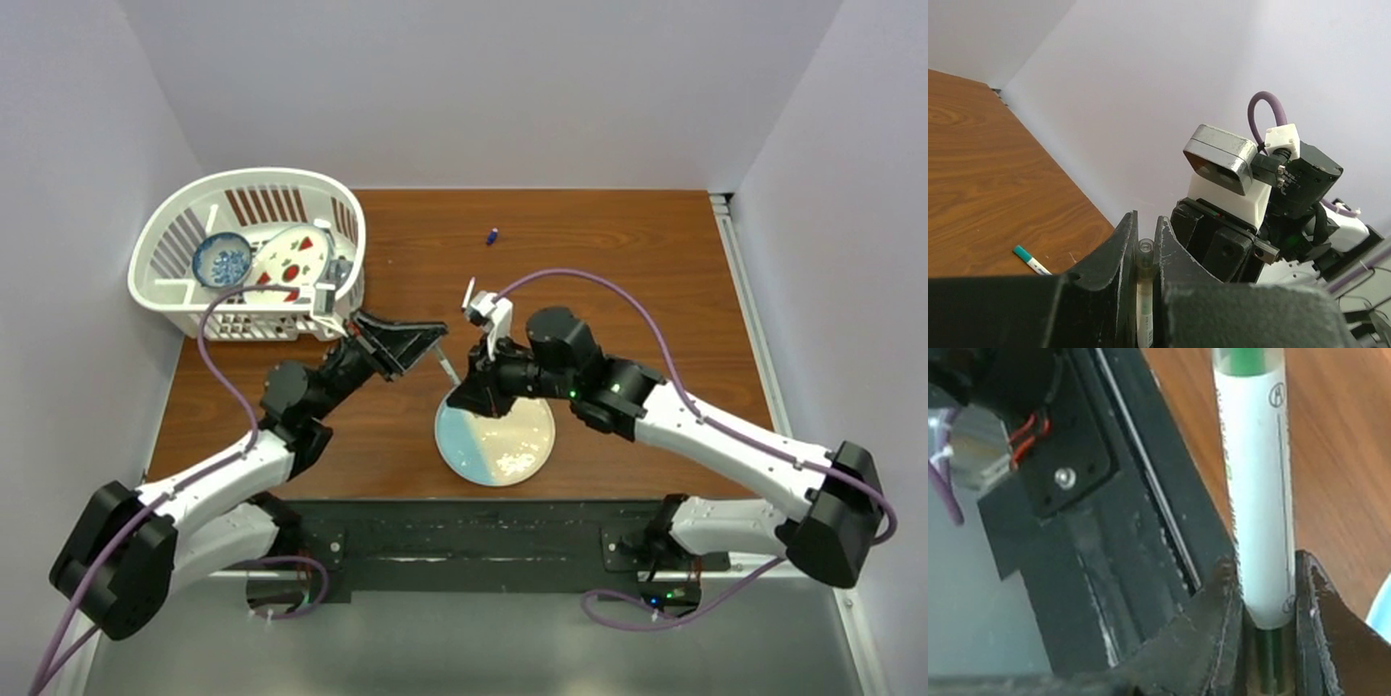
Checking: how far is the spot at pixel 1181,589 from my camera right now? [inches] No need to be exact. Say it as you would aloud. Sixteen inches.
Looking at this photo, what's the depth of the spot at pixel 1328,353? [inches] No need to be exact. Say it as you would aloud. Fifteen inches.
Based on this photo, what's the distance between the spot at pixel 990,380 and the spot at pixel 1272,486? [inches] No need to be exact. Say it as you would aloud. Fourteen inches.
